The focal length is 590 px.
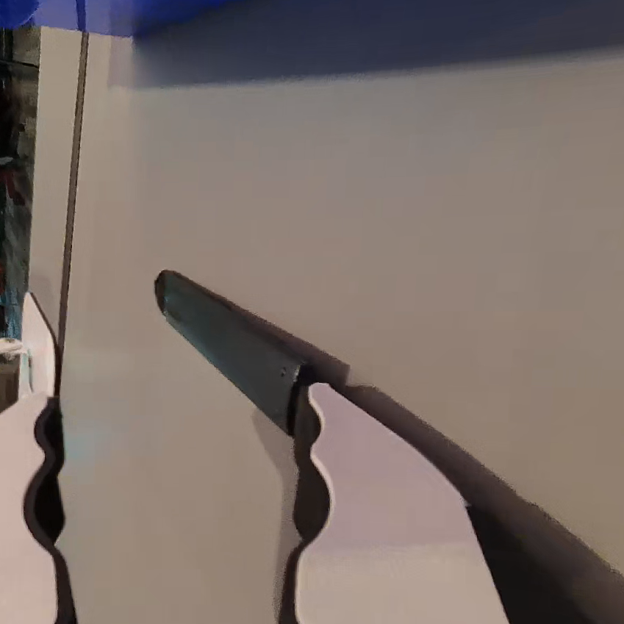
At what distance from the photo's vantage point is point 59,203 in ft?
1.396

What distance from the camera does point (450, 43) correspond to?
13.2cm

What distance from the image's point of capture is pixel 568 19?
11.3cm

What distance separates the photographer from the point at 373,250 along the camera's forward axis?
144mm

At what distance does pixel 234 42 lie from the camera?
0.681ft

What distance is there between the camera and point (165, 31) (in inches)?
10.23

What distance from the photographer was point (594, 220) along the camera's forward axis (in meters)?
0.105
